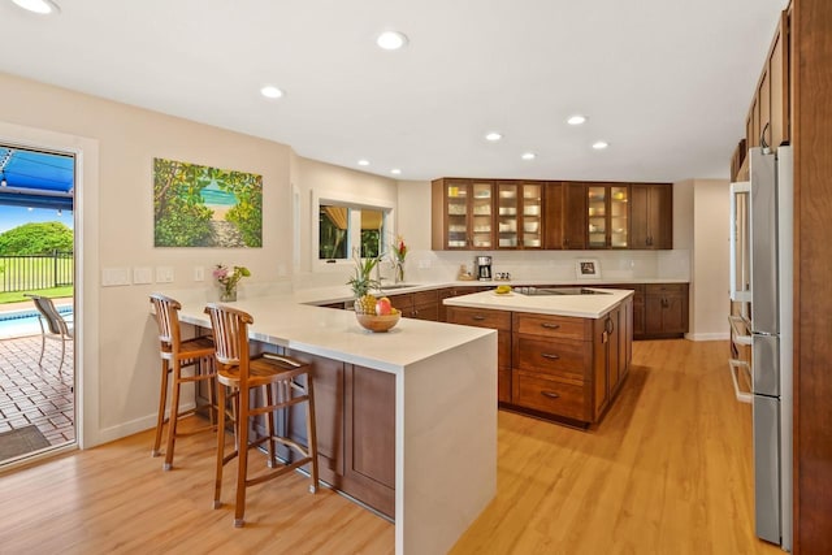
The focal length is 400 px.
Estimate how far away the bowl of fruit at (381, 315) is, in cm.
202.7
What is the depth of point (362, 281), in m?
2.11
